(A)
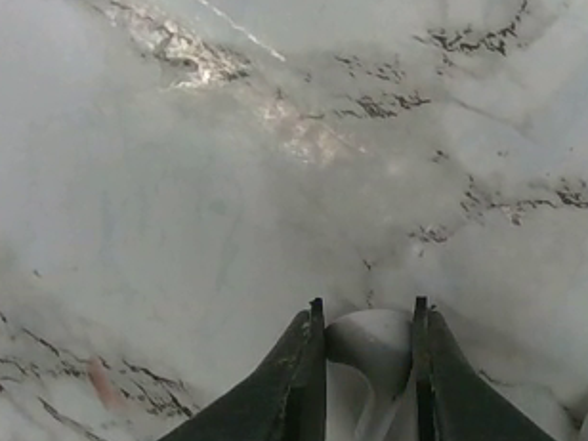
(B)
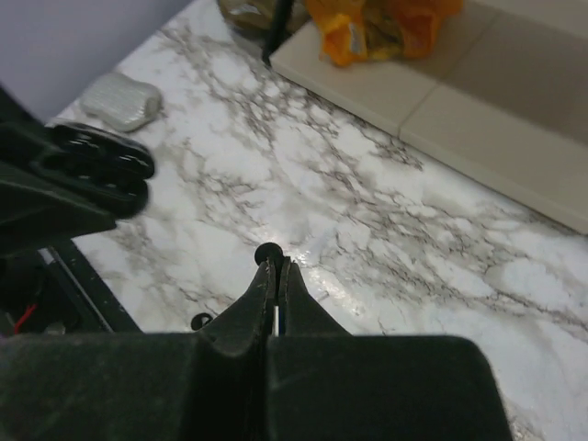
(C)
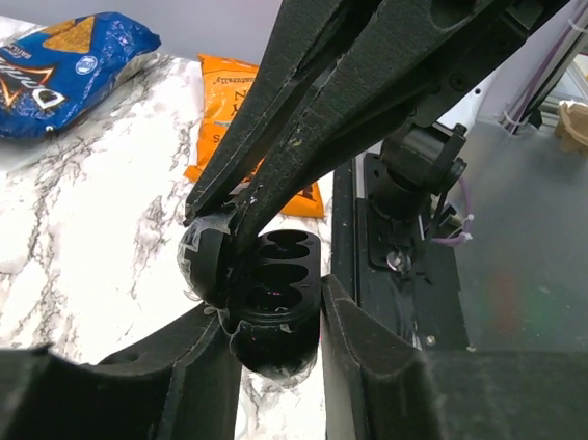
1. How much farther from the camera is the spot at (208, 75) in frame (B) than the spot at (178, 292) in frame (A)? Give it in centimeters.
42.3cm.
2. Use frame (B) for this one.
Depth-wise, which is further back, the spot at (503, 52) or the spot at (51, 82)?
The spot at (51, 82).
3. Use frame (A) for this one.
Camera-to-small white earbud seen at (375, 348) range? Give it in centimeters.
12.3cm.
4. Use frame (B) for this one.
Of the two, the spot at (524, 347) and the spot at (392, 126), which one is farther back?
The spot at (392, 126).
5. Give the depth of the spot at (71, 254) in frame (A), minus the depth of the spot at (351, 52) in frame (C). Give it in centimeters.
8.6cm.
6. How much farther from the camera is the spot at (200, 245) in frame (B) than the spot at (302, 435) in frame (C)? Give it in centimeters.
12.3cm.
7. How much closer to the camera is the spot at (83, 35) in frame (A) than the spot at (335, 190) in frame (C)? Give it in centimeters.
38.5cm.
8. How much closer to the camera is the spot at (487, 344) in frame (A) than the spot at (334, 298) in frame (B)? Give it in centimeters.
26.0cm.
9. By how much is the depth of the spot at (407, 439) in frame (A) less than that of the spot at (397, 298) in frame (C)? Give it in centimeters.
36.7cm.
